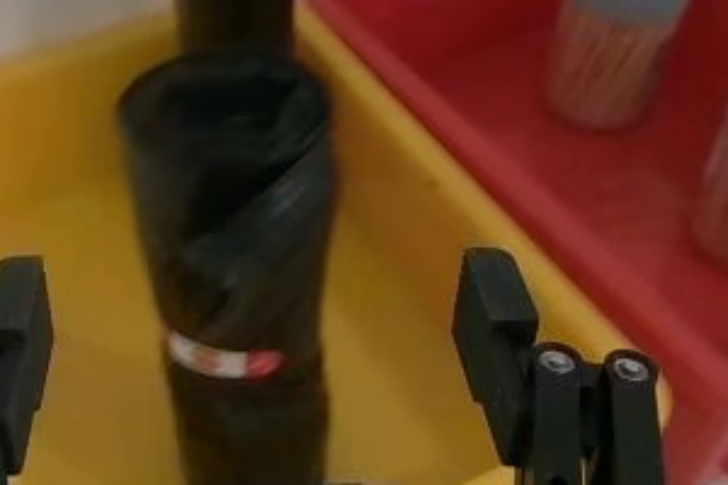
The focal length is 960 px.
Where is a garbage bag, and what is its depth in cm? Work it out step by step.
Location: (234, 207)
Edges: (152, 277), (326, 260)
Size in pixels = sqrt((326 - 152)^2 + (277 - 260)^2) = 175 px
Physical size: about 4.1 cm
Depth = focal length * physical size / size in pixels = 960 * 4.1 / 175 = 22.5 cm
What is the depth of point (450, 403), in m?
0.34
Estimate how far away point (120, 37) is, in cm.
39.4
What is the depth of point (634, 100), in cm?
43.0
